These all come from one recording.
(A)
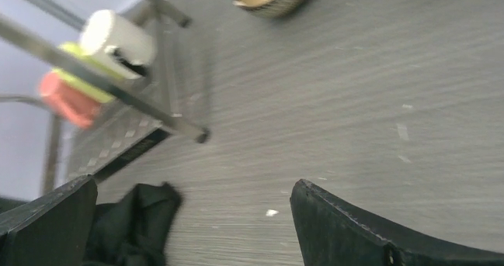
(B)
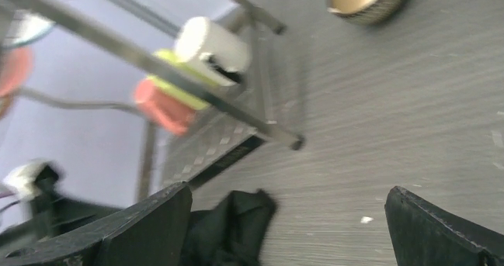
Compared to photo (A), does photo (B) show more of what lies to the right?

no

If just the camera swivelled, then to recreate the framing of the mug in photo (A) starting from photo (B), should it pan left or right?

right

